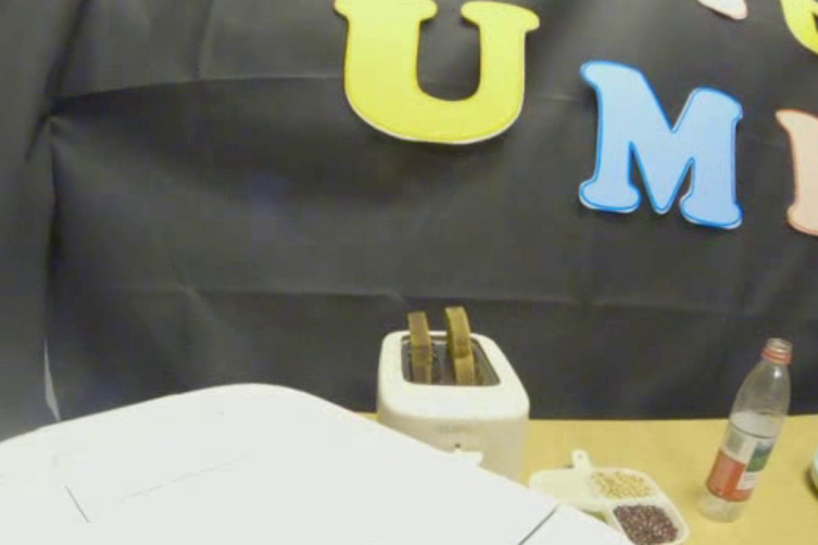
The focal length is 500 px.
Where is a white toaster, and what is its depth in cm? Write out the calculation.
Pixel: (454, 394)
Edge pixels: (378, 395), (527, 410)
Apparent size = √((527 − 378)² + (410 − 395)²) = 150 px
Physical size ≈ 13.1 cm
Depth = focal length × physical size / apparent size = 500 × 13.1 / 150 = 43.7 cm
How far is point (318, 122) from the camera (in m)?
0.717
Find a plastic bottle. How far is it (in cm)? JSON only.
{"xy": [749, 427], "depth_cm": 41.2}
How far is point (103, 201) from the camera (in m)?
0.758
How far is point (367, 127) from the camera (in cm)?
71.6
